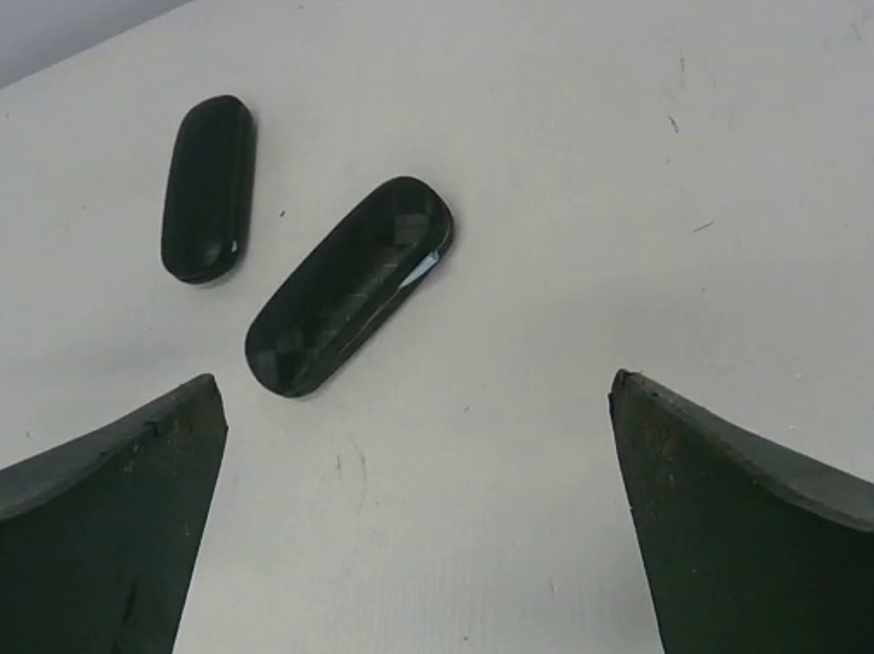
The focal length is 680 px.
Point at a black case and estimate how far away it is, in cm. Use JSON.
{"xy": [385, 246], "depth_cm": 41.1}
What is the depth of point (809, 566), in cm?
7.4
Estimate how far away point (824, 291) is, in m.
0.312
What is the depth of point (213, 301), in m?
0.498
